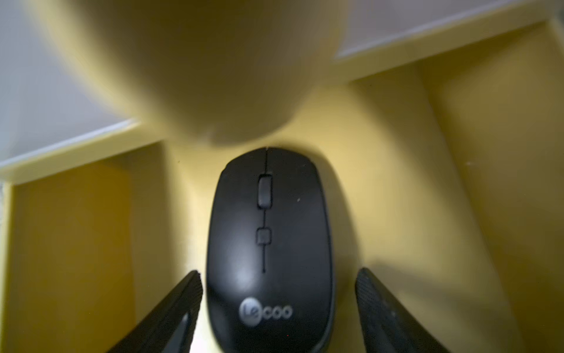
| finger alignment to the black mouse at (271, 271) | Left: 0.002 meters, up: 0.019 meters |
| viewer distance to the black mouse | 0.079 meters |
